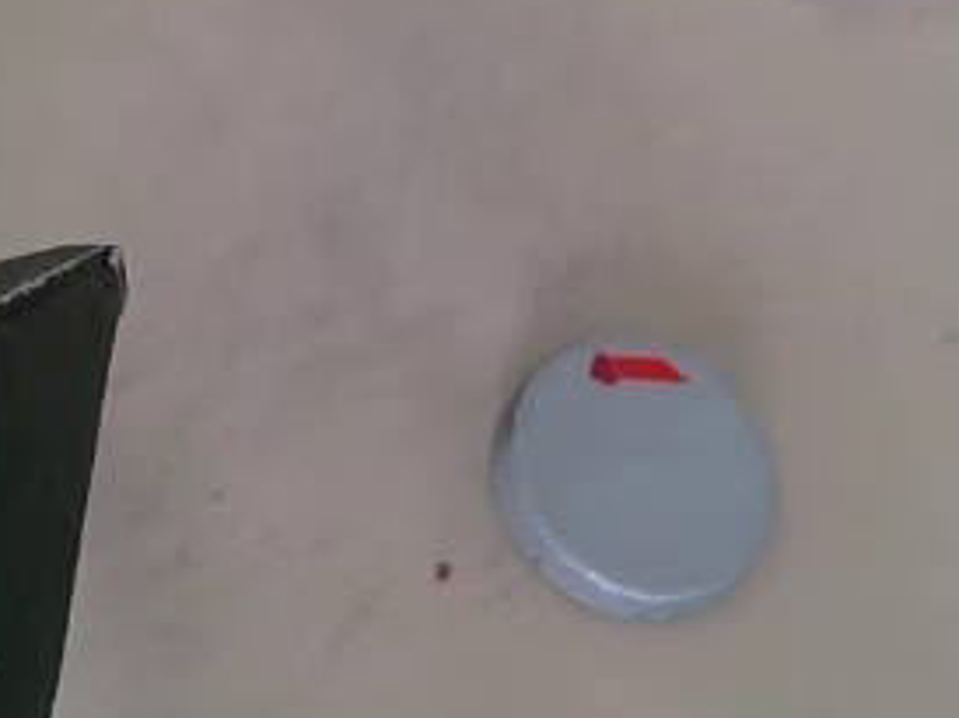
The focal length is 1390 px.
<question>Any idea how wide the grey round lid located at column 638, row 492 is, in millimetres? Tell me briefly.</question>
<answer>roughly 47 millimeters</answer>
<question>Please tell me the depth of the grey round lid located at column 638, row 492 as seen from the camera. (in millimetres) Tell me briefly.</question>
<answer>Estimated at 229 millimeters.</answer>
